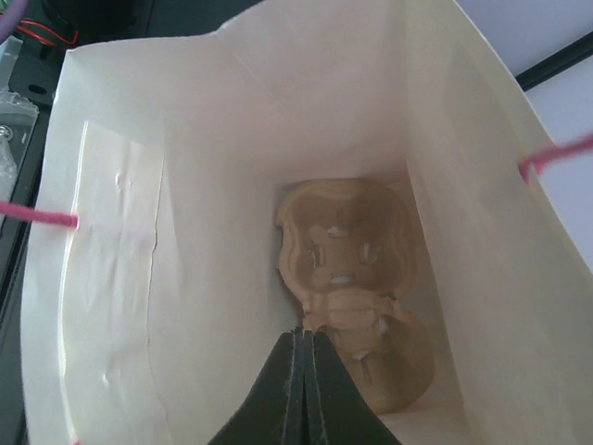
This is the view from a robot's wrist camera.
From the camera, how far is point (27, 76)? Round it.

27 centimetres

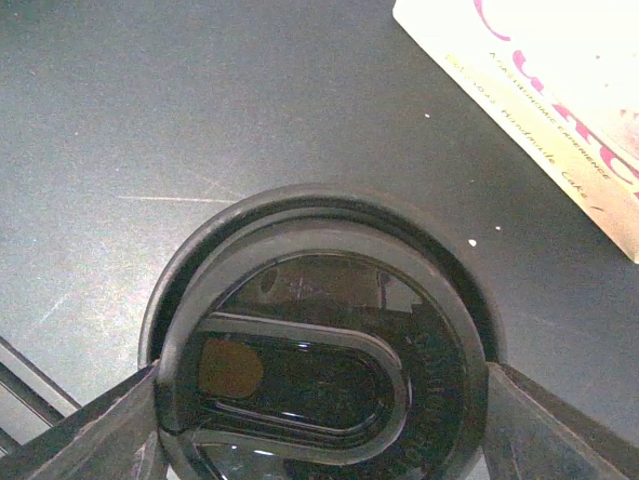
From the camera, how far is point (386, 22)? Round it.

25 centimetres

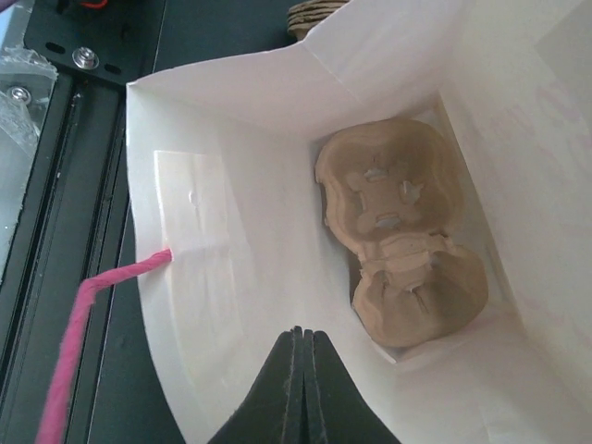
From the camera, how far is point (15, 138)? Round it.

22 centimetres

